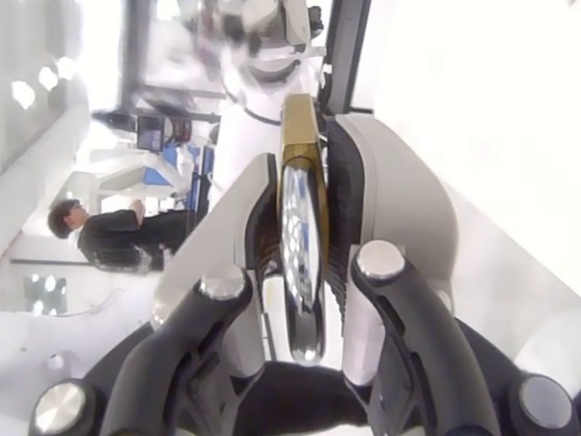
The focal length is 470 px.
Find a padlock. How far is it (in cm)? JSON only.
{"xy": [302, 186], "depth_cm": 10.5}
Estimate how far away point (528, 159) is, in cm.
37.7
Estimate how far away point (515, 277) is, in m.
1.28
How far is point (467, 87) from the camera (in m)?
0.47
